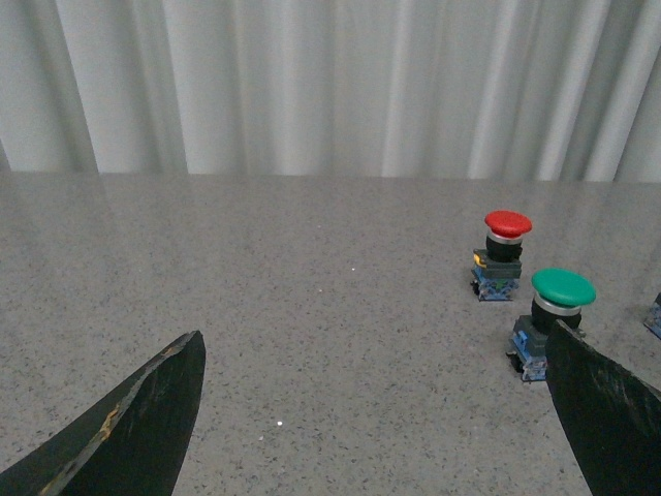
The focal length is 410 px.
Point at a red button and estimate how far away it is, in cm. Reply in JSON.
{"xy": [506, 222], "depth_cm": 34.2}
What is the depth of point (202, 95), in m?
0.624
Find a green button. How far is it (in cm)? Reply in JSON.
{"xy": [561, 286], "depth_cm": 26.8}
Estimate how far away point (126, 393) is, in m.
0.074
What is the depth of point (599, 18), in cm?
55.9
